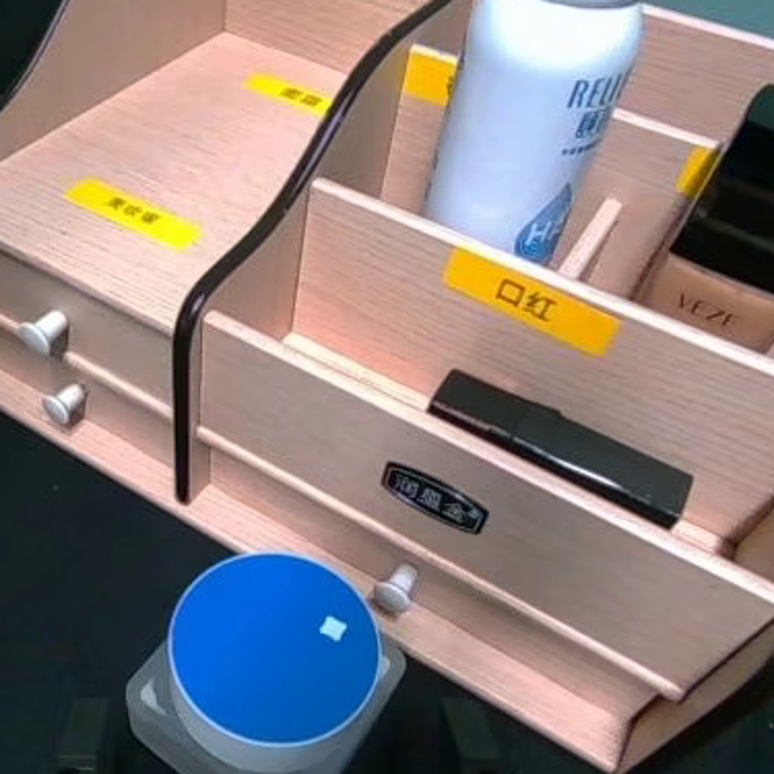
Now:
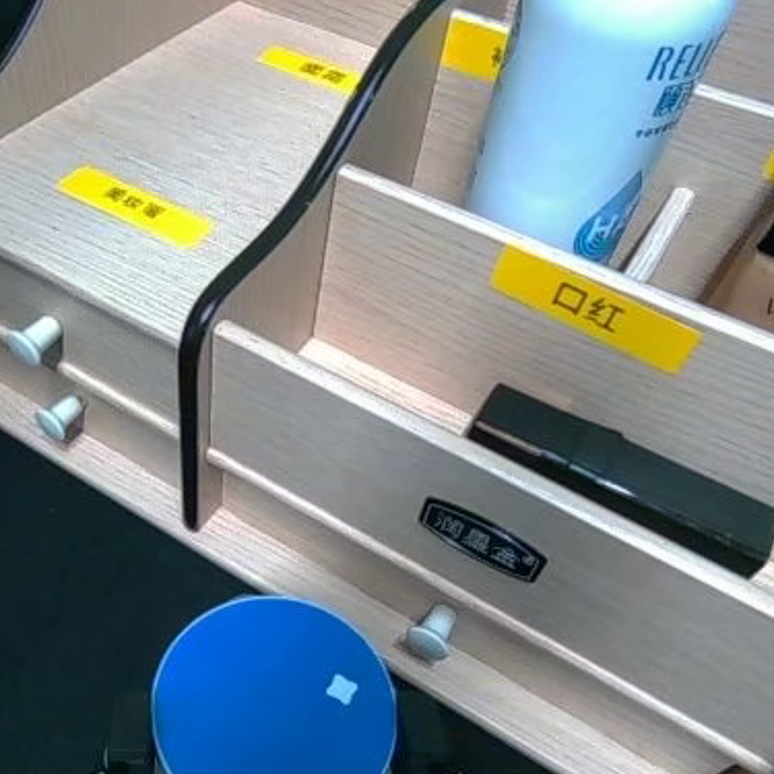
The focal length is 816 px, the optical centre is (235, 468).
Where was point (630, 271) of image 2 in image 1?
[563, 269]
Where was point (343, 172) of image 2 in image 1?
[316, 184]
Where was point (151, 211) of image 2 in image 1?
[148, 218]
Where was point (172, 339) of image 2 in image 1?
[167, 327]
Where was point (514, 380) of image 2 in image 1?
[468, 366]
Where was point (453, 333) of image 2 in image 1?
[413, 325]
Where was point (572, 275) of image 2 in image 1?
[512, 272]
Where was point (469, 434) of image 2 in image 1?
[427, 411]
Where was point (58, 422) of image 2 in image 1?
[63, 407]
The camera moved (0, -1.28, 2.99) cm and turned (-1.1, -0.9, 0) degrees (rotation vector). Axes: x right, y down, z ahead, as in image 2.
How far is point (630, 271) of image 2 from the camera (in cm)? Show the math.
In image 1: (563, 269)
Lens distortion: small
With the camera's turn undone = (563, 269) rotated by (1.1, 0.9, 0) degrees = (580, 251)
Shift in x = 580 - 630 = -50 px
Pixels from centre = 580 - 235 = 345 px
Depth = (focal length * move right - pixels from centre * move ahead) / shift = (816 * 0 - 345 * 2.99) / (-50) = (0 - 1031.55) / (-50) = -1031.55 / (-50) = 20.6 cm
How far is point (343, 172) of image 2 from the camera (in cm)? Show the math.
In image 1: (316, 184)
Lens distortion: small
With the camera's turn undone = (316, 184) rotated by (1.1, 0.9, 0) degrees = (330, 166)
Shift in x = 330 - 343 = -13 px
Pixels from centre = 330 - 235 = 95 px
Depth = (focal length * move right - pixels from centre * move ahead) / shift = (816 * 0 - 95 * 2.99) / (-13) = (0 - 284.05) / (-13) = -284.05 / (-13) = 21.9 cm
